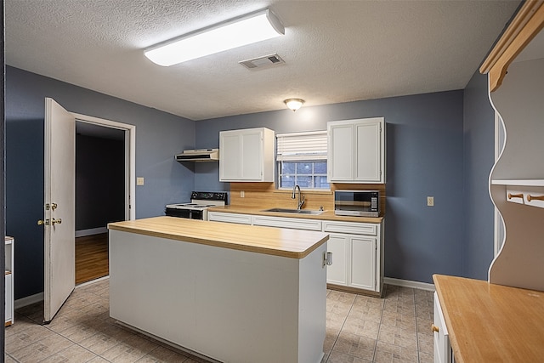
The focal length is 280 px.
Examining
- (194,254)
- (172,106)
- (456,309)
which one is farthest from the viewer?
(172,106)

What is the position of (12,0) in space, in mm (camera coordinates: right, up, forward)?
(-1601, 1116, 1715)

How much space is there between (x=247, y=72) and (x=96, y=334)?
108 inches

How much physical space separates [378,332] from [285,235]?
130 centimetres

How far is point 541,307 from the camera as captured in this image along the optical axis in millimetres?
1060

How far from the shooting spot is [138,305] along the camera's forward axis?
2279 mm

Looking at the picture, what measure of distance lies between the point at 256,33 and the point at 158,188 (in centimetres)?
316

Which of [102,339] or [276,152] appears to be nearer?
[102,339]

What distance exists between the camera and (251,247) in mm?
1740

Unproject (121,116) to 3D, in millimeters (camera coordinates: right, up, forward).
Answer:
(-2052, 883, 3805)

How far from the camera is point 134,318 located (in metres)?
2.32

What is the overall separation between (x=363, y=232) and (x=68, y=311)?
3.17 meters

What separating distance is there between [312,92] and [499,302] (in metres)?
2.85

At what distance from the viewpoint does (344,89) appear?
3.33 metres

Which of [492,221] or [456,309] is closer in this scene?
[456,309]

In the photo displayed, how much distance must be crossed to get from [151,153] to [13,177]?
5.62 feet

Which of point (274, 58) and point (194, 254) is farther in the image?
point (274, 58)

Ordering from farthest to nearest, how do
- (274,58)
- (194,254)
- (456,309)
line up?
1. (274,58)
2. (194,254)
3. (456,309)

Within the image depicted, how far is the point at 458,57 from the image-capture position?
2.44 m

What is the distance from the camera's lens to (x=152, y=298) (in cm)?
219

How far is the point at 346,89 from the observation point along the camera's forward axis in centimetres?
333

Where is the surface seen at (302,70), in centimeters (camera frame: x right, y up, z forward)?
(30, 110, 277)

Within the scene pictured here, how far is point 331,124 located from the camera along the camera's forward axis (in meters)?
3.62
